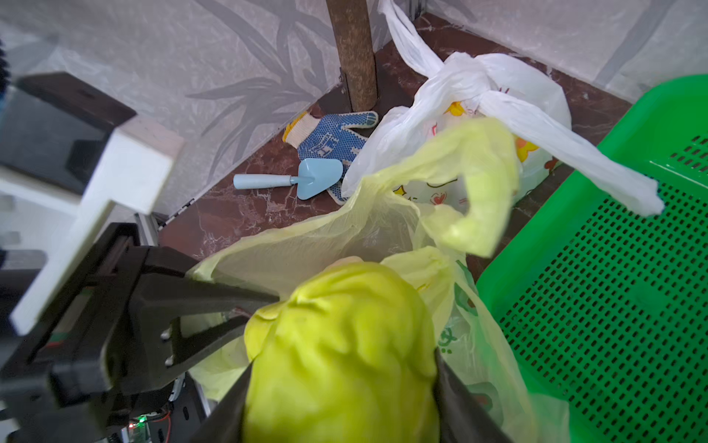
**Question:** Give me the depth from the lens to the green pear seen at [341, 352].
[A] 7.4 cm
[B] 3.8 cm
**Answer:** [A]

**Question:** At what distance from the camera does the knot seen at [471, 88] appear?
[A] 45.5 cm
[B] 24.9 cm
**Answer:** [B]

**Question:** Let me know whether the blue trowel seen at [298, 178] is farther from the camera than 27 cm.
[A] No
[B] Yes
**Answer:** [B]

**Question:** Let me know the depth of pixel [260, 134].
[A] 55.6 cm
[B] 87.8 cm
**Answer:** [A]

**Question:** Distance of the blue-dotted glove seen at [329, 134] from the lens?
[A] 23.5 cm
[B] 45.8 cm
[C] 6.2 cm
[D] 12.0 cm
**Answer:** [B]

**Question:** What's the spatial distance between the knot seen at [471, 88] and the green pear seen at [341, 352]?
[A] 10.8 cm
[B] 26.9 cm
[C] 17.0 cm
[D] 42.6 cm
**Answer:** [B]

